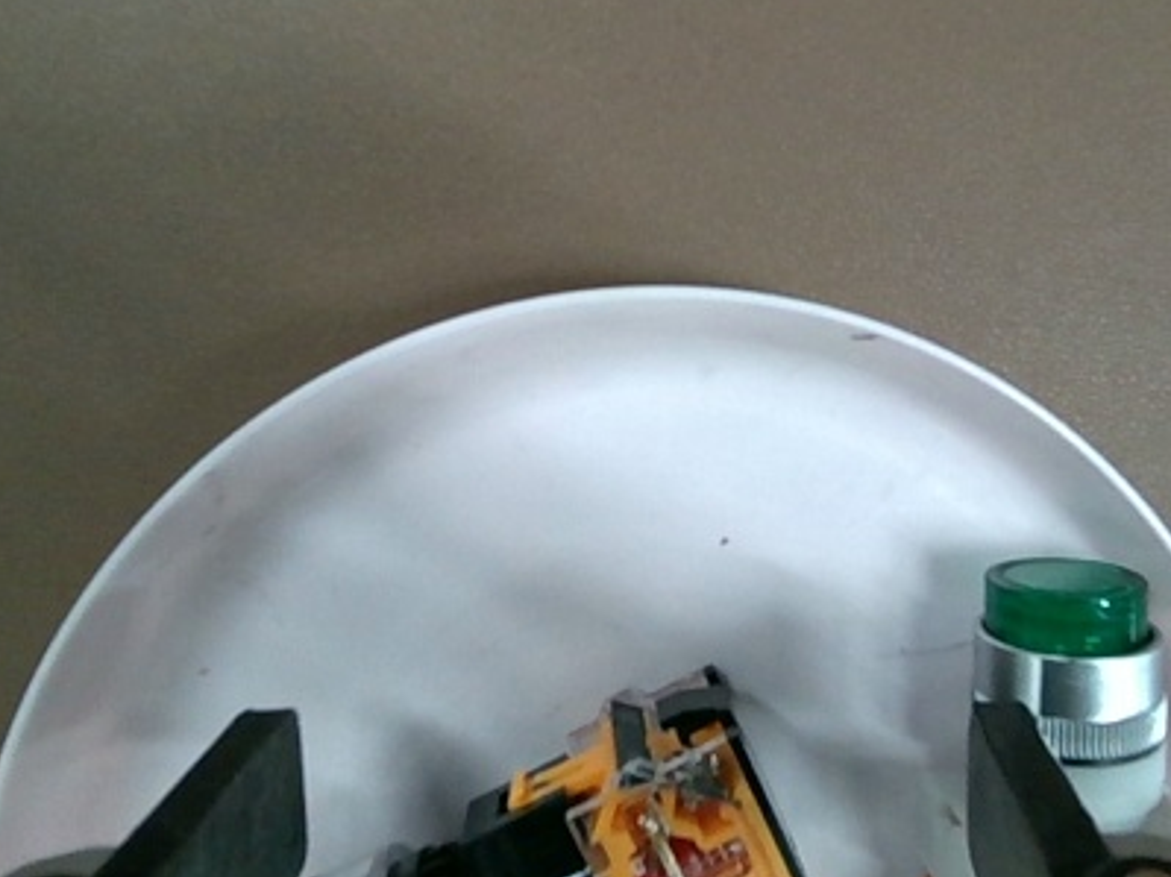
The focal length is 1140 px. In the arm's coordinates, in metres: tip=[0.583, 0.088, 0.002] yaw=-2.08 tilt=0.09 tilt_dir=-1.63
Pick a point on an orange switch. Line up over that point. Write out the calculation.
Orange switch: pixel (661, 863)
Spot straight below the gripper: (642, 733)
Error right in the image: about 0.001 m
Error up in the image: about -0.008 m
Image right, in the arm's axes = (cos(yaw), sin(yaw)) = (cos(-2.08), sin(-2.08)) = (-0.487, -0.873)
Image up, in the arm's axes = (-sin(yaw), cos(yaw)) = (0.873, -0.487)
Move = error right * image right + error up * image up = 0.001 * (-0.487, -0.873) + (-0.008) * (0.873, -0.487) = (-0.007, 0.003) m
New position = tip + move = (0.583, 0.088) + (-0.007, 0.003) = (0.576, 0.091) m
Distance to move = sqrt((-0.007)^2 + 0.003^2) = 0.008 m
Lined up to begin with (within 0.02 m)? 0.008 < 0.02, so yes
